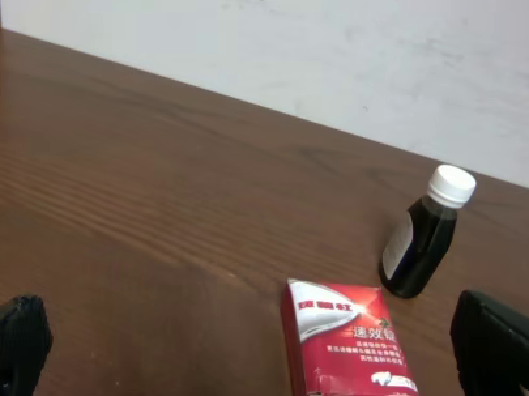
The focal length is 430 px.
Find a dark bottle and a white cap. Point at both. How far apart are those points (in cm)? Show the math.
Dark bottle: at (422, 237), depth ≈ 32.8 cm
White cap: at (451, 182), depth ≈ 30.8 cm
Difference in the image plane ≈ 4.5 cm
Depth difference = 32.8 - 30.8 = 2.0 cm
Distance = √(difference in the image plane² + depth difference²) = √(4.5² + 2.0²) = 4.9 cm
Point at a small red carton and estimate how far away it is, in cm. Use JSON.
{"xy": [344, 348], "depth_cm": 25.3}
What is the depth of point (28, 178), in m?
0.38
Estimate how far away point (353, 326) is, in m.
0.27
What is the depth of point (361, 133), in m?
0.60
